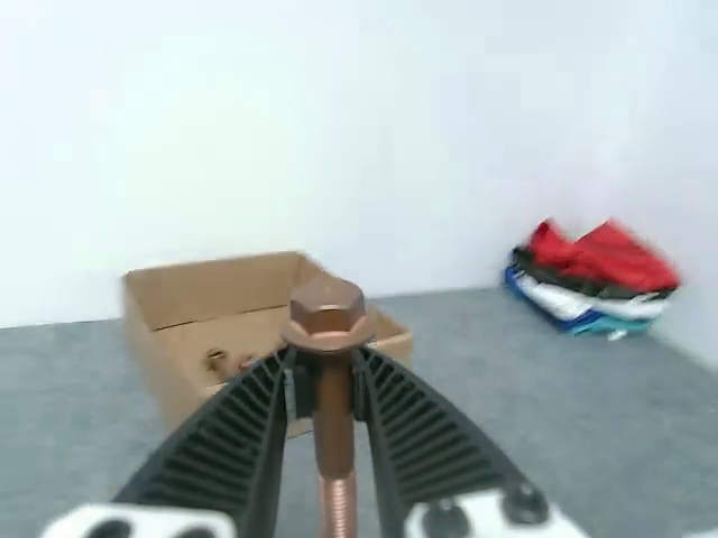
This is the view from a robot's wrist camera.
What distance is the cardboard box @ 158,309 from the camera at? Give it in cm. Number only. 47.7
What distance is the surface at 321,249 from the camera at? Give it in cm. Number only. 58.5
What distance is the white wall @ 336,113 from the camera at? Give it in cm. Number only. 52.4
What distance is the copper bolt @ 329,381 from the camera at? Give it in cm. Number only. 11.4
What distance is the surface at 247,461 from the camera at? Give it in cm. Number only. 8.7
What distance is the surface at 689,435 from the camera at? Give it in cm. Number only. 50.2
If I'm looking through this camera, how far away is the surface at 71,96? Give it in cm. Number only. 41.1
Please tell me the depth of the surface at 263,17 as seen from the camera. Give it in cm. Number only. 45.2
